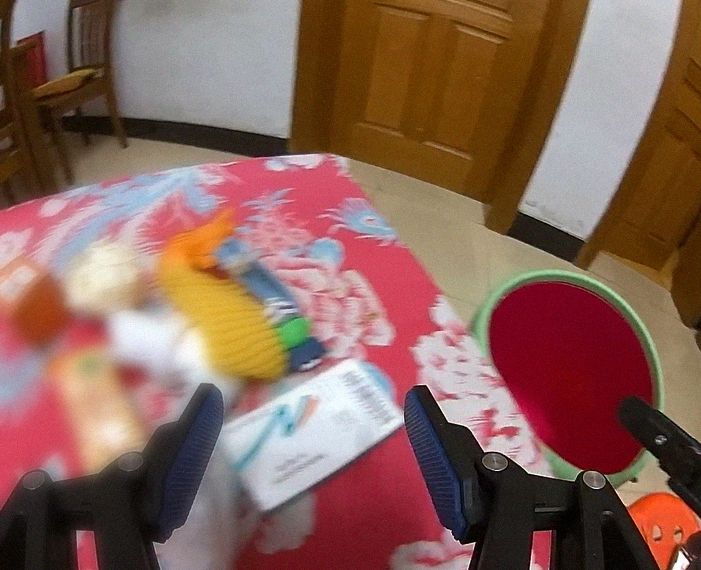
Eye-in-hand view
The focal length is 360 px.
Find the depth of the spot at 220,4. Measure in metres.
1.048 metres
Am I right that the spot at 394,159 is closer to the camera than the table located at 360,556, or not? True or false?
False
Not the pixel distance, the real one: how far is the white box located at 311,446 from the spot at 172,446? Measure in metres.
0.098 metres
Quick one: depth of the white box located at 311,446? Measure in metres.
0.162 metres
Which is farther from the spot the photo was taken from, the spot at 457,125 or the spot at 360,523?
The spot at 457,125
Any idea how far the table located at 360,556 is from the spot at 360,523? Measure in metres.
0.019 metres
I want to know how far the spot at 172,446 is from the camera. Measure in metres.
0.075 metres
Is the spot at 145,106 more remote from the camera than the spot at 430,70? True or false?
True
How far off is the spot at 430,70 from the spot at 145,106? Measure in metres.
1.380 metres
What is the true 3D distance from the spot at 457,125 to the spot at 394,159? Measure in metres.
0.331 metres
